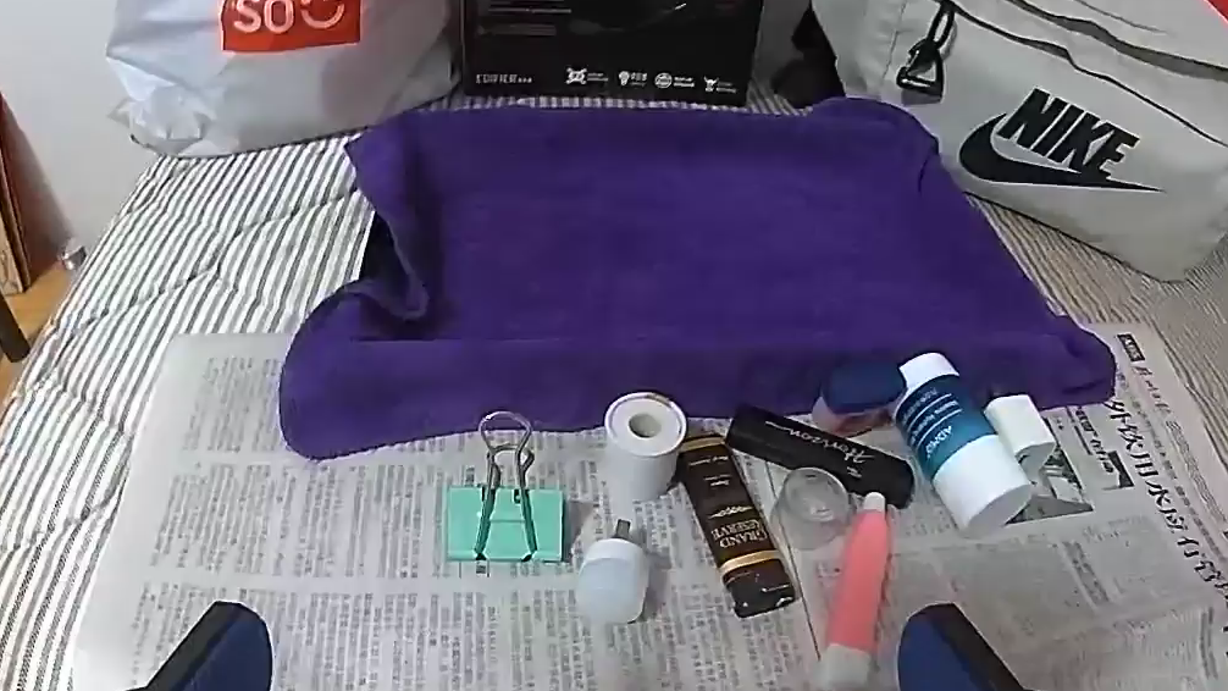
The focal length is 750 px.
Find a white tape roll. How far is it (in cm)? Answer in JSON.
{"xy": [642, 425], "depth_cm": 28.1}
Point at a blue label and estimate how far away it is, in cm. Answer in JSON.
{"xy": [940, 420], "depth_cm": 28.1}
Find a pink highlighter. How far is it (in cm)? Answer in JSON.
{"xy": [866, 558], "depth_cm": 25.7}
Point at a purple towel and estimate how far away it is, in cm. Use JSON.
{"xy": [560, 260], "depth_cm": 37.5}
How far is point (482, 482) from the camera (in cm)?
28.8
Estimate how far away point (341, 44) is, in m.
0.40
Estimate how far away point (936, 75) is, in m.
0.41
